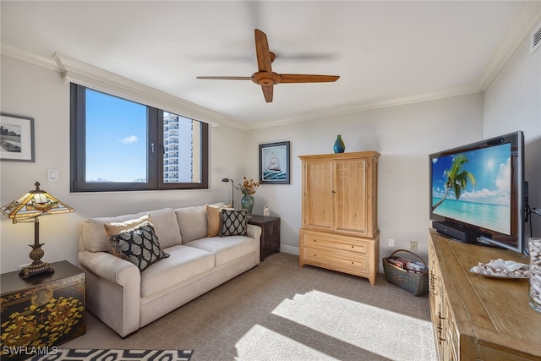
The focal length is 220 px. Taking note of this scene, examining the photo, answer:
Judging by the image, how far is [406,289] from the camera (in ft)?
8.11

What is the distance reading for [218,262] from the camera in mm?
2469

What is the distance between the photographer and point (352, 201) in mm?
2814

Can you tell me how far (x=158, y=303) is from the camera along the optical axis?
6.41 feet

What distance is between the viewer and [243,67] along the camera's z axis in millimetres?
2150

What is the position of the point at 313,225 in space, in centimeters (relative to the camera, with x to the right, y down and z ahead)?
(61, 64, 312)

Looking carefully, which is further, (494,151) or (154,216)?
(154,216)

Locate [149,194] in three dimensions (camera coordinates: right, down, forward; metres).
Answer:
(-1.59, 0.19, 2.87)

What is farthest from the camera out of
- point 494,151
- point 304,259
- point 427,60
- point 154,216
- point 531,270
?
point 304,259

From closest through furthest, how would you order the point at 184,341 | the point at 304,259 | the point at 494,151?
1. the point at 494,151
2. the point at 184,341
3. the point at 304,259

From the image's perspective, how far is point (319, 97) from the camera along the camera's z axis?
114 inches

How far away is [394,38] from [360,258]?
7.58ft

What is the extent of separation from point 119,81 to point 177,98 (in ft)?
2.31

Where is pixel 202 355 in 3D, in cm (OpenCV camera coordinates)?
(-49, 126, 158)

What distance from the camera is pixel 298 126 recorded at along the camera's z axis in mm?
3760

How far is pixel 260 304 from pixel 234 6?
2514 millimetres

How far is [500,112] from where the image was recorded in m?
2.00

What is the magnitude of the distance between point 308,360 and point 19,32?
326cm

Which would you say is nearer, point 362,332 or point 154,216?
point 362,332

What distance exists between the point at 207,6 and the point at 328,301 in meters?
2.73

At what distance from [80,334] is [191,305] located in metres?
0.85

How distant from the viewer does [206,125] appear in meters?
3.70
